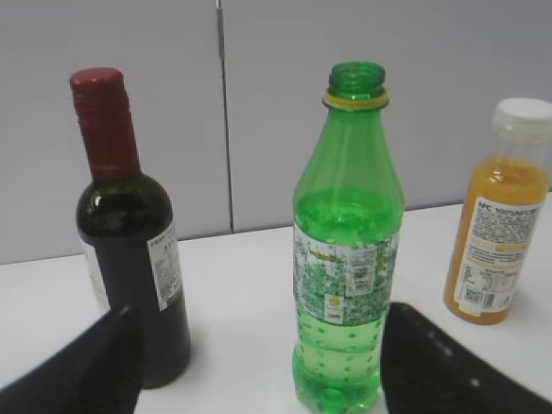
Does a tool sliding straight from the wine bottle at pixel (126, 237) to the sprite move toward the image's left edge?
=> no
To pan the camera from the wine bottle at pixel (126, 237) toward the sprite, which way should it turn, left or right?
=> right
